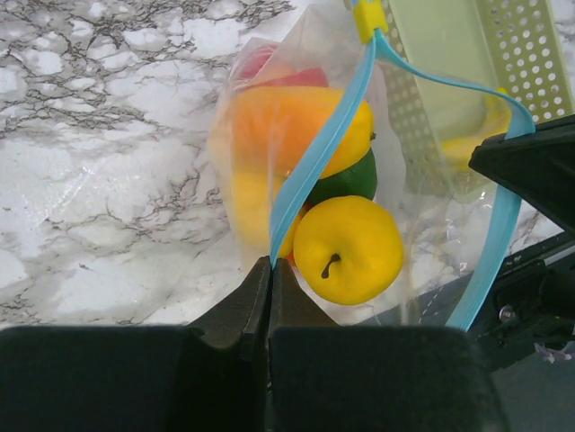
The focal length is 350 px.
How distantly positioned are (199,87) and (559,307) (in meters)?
0.552

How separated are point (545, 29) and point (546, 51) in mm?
25

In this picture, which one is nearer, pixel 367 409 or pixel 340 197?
pixel 367 409

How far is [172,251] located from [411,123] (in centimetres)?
29.2

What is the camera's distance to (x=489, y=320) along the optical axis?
0.496m

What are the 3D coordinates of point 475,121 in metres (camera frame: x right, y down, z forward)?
(0.251, -0.133, 0.473)

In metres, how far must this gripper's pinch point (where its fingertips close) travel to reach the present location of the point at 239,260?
0.244

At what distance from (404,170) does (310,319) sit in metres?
0.394

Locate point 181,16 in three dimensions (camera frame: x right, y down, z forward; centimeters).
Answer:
(-11.2, -20.9, 35.8)

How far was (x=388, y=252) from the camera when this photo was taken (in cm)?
22.5

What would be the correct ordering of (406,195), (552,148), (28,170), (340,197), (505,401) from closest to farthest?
(552,148), (340,197), (28,170), (406,195), (505,401)

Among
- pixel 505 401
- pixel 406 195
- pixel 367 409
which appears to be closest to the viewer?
pixel 367 409

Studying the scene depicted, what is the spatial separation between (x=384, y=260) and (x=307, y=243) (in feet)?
0.173

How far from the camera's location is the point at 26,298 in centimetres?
32.7

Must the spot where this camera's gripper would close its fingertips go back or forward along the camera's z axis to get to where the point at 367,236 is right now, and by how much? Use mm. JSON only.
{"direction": "forward", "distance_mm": 74}

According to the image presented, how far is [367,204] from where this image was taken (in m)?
0.239

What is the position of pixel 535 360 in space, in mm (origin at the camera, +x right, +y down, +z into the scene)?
(372, 212, 529)

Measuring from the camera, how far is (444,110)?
0.457 metres

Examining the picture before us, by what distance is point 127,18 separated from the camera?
34.3 cm

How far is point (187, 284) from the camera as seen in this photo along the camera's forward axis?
14.61 inches

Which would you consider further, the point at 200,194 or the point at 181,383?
the point at 200,194

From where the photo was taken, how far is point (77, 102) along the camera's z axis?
1.091ft

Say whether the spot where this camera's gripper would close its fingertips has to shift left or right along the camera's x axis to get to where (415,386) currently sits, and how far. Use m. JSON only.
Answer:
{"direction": "right", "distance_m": 0.017}

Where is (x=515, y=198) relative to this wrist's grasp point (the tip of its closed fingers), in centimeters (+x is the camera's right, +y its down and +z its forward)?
(12.5, -3.0, 3.5)

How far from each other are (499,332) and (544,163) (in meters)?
0.429

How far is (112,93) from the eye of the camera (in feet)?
1.121

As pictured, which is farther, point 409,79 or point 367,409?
point 409,79
